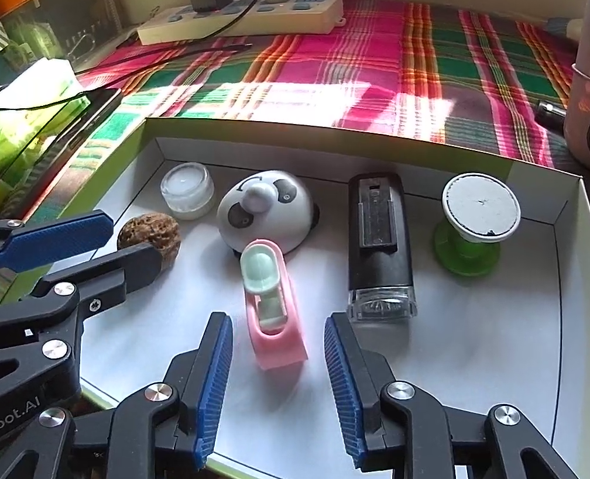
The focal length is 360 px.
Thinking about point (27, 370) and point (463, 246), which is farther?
point (463, 246)

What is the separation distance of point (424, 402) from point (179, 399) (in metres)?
0.06

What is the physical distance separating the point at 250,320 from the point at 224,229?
2.04 inches

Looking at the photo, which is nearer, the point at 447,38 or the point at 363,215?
the point at 363,215

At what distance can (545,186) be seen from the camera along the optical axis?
0.14 metres

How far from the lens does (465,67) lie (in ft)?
0.85

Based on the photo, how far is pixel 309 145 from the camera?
0.17m

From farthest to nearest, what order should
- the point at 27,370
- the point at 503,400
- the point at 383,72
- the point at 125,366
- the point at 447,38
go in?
the point at 447,38, the point at 383,72, the point at 125,366, the point at 503,400, the point at 27,370

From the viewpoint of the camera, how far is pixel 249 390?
0.13m

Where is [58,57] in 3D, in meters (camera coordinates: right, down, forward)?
(-0.334, -0.260, 0.384)

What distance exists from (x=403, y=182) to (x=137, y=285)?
0.13 m

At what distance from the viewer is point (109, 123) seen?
0.27 metres

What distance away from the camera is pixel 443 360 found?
0.415 ft

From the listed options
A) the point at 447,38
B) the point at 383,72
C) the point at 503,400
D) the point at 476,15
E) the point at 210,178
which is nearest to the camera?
the point at 503,400

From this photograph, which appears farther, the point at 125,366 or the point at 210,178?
the point at 210,178

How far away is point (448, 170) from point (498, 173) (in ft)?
0.08

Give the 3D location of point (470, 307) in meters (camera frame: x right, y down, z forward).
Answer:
(0.074, 0.029, 0.137)

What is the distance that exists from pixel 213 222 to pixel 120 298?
0.07m

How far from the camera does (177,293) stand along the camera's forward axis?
16.0cm

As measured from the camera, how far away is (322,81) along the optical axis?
0.26m

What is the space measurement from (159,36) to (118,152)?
29.1cm

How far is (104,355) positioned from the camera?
14.4cm

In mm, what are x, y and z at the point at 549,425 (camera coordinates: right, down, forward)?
(100, 72, 100)
